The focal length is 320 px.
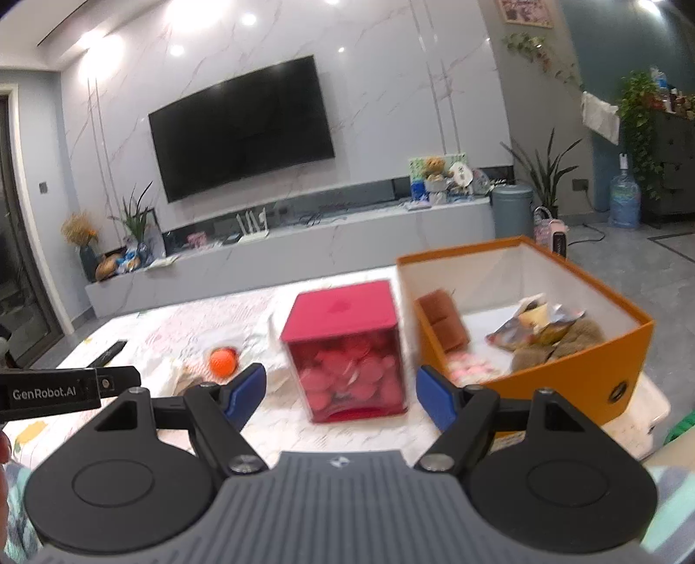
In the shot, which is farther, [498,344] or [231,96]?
[231,96]

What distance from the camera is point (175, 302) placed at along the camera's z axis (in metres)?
2.067

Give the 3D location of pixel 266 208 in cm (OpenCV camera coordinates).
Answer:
(-49.7, -55.5, 203.4)

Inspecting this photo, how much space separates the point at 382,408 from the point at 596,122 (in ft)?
8.178

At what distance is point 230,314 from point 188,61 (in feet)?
6.633

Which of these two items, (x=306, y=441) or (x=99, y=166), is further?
(x=99, y=166)

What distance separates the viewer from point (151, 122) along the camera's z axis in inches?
66.76

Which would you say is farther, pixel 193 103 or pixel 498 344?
pixel 193 103

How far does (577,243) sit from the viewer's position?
5.443 ft

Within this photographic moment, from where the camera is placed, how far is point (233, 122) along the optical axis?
1716mm

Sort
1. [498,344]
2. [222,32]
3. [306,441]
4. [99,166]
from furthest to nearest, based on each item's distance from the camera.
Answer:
1. [99,166]
2. [222,32]
3. [498,344]
4. [306,441]

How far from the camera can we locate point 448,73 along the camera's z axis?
1.621 metres

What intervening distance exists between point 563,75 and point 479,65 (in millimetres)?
690

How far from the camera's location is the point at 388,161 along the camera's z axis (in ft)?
6.192

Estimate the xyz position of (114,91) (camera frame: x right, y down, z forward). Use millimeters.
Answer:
(-1731, -1542, 1648)

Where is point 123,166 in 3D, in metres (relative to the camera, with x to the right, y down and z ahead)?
(-1.632, -0.951, 1.893)

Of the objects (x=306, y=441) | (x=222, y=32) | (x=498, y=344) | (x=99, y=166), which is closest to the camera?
(x=306, y=441)

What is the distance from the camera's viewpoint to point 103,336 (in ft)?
2.365

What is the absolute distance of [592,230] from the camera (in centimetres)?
181.2

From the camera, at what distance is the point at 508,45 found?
1483 mm

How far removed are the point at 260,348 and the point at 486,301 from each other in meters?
0.349

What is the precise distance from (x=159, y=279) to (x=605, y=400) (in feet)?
7.720

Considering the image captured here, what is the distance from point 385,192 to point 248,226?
90.2 cm
